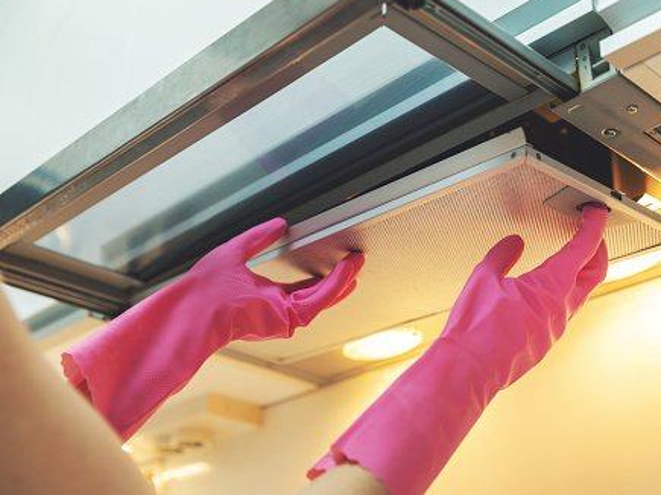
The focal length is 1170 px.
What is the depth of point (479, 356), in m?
0.863
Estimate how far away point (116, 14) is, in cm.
114.2
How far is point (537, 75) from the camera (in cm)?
90.5
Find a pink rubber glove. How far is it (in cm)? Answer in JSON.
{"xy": [196, 328], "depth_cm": 100.9}
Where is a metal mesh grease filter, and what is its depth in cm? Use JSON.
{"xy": [433, 255], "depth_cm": 107.1}
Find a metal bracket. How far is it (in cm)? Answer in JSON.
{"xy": [593, 61], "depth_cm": 92.2}
